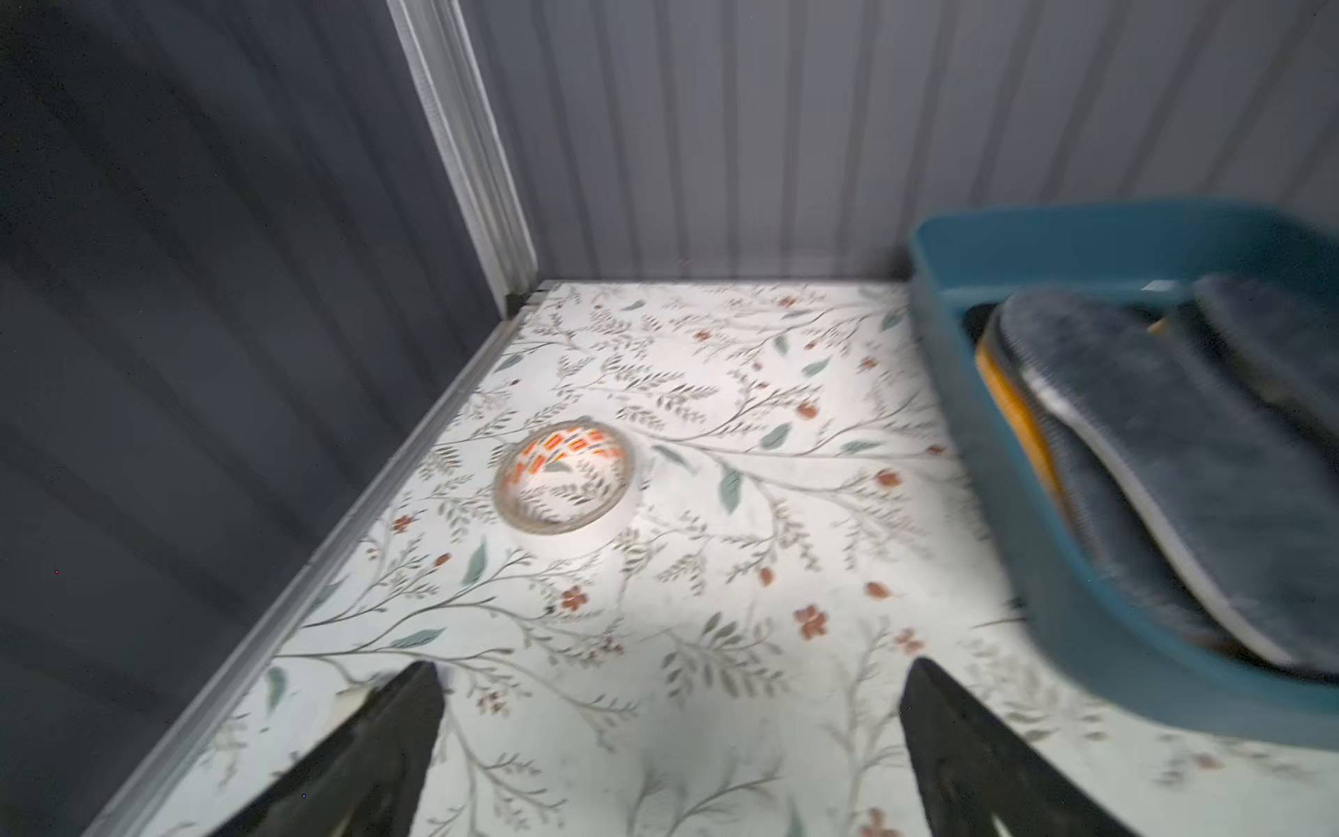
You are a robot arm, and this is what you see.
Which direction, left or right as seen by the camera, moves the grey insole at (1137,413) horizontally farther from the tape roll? Right.
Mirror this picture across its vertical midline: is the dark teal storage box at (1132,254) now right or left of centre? Left.
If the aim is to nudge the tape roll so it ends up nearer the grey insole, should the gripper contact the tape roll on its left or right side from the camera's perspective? Left.
